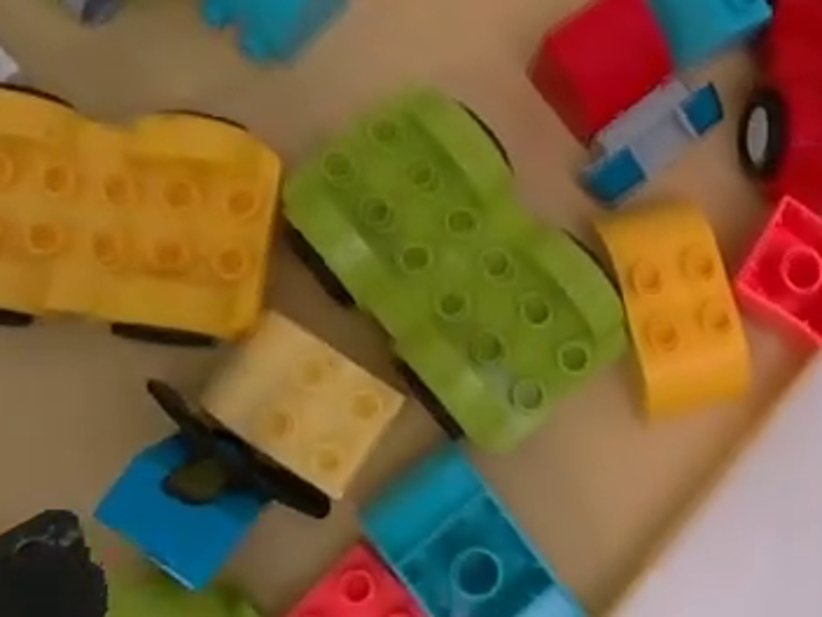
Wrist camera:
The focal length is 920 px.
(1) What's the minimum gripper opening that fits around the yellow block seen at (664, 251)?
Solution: About 3.0 centimeters across.
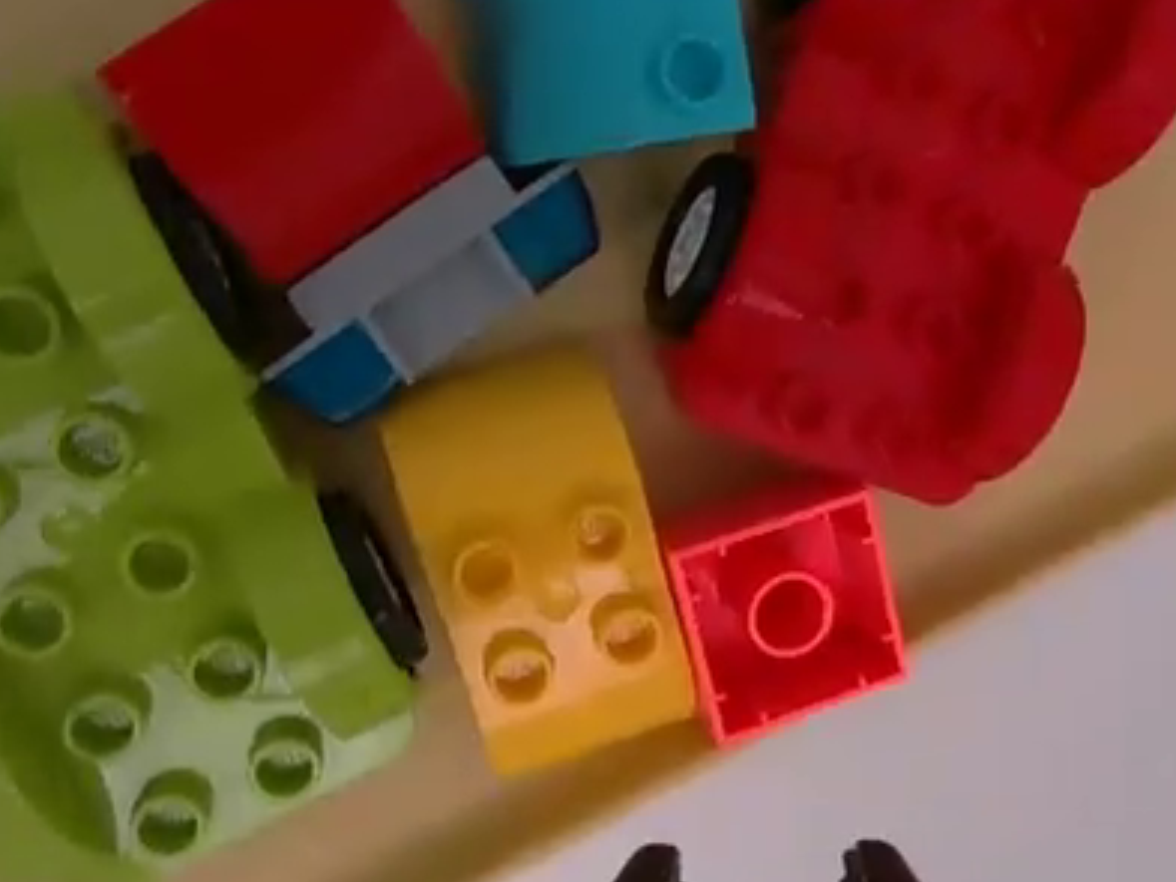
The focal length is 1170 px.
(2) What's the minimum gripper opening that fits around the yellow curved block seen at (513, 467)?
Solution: About 3.1 centimeters across.
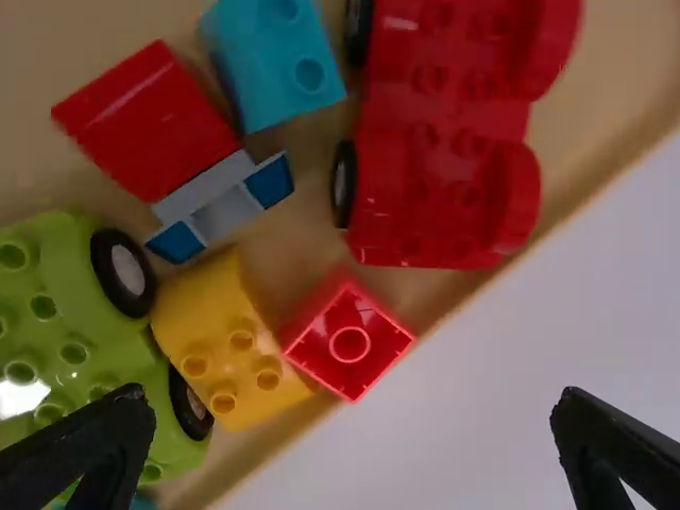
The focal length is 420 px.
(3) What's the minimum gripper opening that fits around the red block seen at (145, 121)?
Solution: About 3.4 centimeters across.
